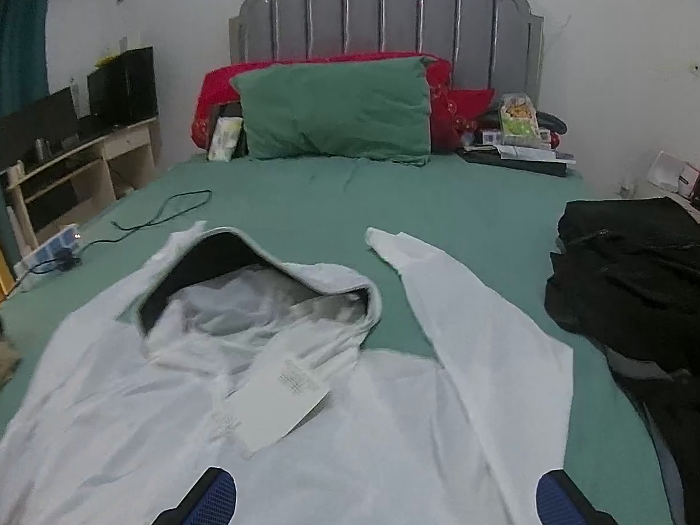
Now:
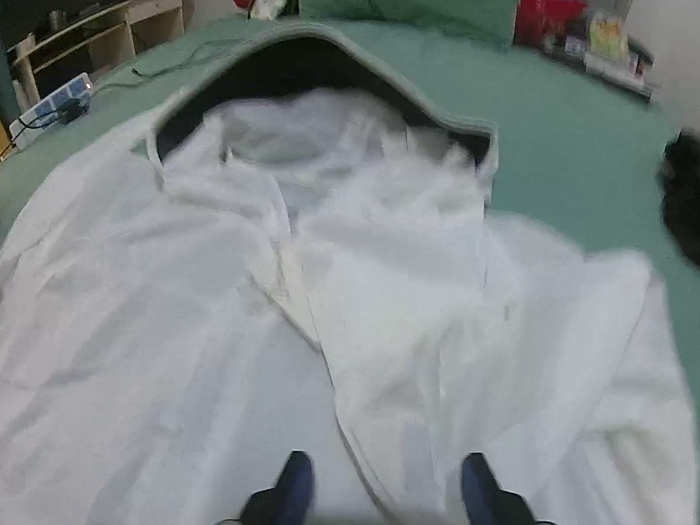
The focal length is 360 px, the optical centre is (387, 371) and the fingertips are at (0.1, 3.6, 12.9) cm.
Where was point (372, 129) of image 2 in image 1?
[283, 300]
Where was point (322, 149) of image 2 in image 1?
[251, 321]
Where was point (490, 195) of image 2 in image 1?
[364, 340]
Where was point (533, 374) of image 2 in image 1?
[386, 466]
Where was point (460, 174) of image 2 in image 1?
[346, 328]
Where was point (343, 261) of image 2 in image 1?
[268, 402]
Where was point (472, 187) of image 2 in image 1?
[352, 338]
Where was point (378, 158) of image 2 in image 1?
[290, 322]
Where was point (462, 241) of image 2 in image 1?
[343, 380]
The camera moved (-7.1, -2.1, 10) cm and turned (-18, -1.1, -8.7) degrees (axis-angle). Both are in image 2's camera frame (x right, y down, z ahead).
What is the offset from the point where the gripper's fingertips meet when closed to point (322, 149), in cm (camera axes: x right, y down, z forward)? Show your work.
Match in image 1: (251, 321)
Lens distortion: significant, but it mostly cancels in the depth
Without the rotation = (251, 321) rotated by (18, 1.1, 8.7) degrees = (264, 175)
Shift in x = 264 − 322 = -58 px
Pixels from centre = 264 − 387 = -123 px
Depth = (focal length × move right − pixels from centre × move ahead) / shift = (360 × (-7.1) − (-123) × 10) / (-58) = (-2556 − (-1230)) / (-58) = -1326 / (-58) = 22.9 cm
Right of the camera ≈ -4.9 cm
Down from the camera ≈ -16.6 cm
Offset = (right, down, depth) − fingertips = (-4.9, -16.6, 22.9) − (0.1, 3.6, 12.9) = (-5.0, -20.2, 10.0) cm
Between the fingers? no
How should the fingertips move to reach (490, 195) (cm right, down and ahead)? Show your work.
Match in image 1: (364, 340)
Lens distortion: too large to triangulate
Depth by eye ≈ 22.4 cm
Right of the camera ≈ 7.2 cm
Down from the camera ≈ -12.4 cm
Offset = (right, down, depth) − fingertips = (7.2, -12.4, 22.4) − (0.1, 3.6, 12.9) = (7.1, -16.0, 9.5) cm
Between the fingers? no
